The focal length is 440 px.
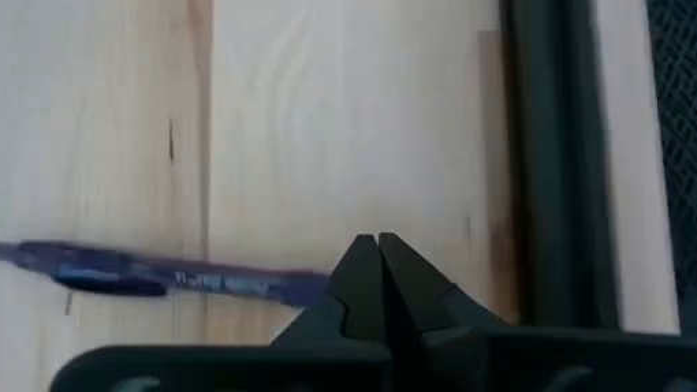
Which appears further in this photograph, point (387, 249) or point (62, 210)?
point (62, 210)

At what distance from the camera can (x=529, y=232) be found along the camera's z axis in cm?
13.1

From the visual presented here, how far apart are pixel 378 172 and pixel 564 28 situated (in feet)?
0.222

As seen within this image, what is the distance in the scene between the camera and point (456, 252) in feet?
0.453

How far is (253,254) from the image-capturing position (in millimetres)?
138

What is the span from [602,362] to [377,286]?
4.6 cm

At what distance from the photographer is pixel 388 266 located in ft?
0.280

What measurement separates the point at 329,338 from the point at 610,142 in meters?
0.105

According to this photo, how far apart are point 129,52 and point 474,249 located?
0.130 meters

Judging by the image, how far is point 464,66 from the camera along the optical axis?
14.3 cm

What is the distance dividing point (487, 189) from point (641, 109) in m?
0.046

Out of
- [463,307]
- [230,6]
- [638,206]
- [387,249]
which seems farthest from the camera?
[230,6]

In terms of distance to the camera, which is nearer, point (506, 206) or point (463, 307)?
point (463, 307)

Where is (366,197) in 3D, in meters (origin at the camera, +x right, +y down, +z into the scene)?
(0.005, 0.000, 0.140)

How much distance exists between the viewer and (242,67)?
0.471 ft

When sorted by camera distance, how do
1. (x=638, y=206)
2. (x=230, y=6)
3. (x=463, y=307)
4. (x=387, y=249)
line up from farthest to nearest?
(x=230, y=6) > (x=638, y=206) > (x=387, y=249) > (x=463, y=307)

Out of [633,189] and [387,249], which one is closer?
[387,249]

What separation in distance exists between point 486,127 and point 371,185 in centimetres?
4.0

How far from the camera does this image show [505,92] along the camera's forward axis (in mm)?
142

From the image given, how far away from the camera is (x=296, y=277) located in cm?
13.4

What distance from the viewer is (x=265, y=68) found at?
0.471 ft

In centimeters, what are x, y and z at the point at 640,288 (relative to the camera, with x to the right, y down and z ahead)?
(7.7, 2.4, 12.3)

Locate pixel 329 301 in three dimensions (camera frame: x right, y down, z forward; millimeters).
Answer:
(-3, 16, 70)
